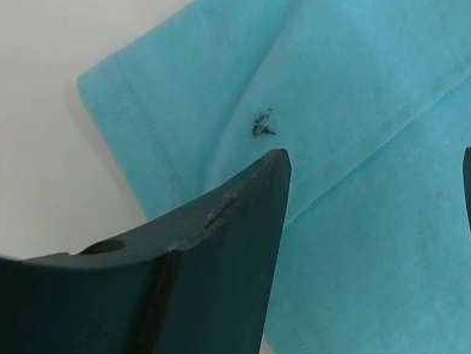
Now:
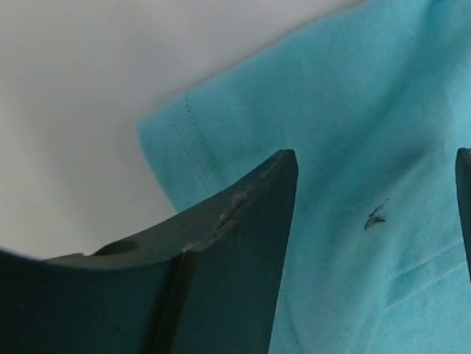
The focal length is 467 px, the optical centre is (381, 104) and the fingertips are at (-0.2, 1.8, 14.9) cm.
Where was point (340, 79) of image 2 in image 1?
[230, 27]
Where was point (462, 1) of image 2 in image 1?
out of view
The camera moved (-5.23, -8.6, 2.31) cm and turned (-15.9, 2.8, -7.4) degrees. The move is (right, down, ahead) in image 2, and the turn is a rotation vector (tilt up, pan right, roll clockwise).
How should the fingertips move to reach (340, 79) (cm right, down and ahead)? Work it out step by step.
Same point in image 1: (230, 27)
Lens distortion: small
Without the rotation = (230, 27) rotated by (15.9, -2.8, 7.4) degrees = (210, -143)
Shift in y = -143 - 79 = -222 px
Pixels from centre = -143 - 104 = -247 px
Depth = (focal length · move down - pixels from centre · move ahead) / shift = (467 · (-8.6) - (-247) · 2.31) / (-222) = (-4016.2 - (-570.57)) / (-222) = -3445.63 / (-222) = 15.5 cm
Right of the camera = (x - centre x) · depth / focal length = (340 - 381) · 15.5 / 467 = -1.4 cm
Down from the camera = (y - centre y) · depth / focal length = (79 - 104) · 15.5 / 467 = -0.8 cm
From the fingertips = (right, down, depth) - fingertips = (-1.4, -0.8, 15.5) - (-0.2, 1.8, 14.9) = (-1.2, -2.6, 0.6) cm
Is that point where the fingertips would close? no
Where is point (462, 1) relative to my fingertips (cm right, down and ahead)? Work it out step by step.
Same point in image 1: out of view, so can't triangulate
Depth by eye ≈ 14.8 cm
Right of the camera = (x - centre x) · depth / focal length = (462 - 381) · 14.8 / 467 = 2.6 cm
Down from the camera = (y - centre y) · depth / focal length = (1 - 104) · 14.8 / 467 = -3.3 cm
From the fingertips = (right, down, depth) - fingertips = (2.6, -3.3, 14.8) - (-0.2, 1.8, 14.9) = (2.8, -5.1, -0.1) cm
Is that point where the fingertips would close? no
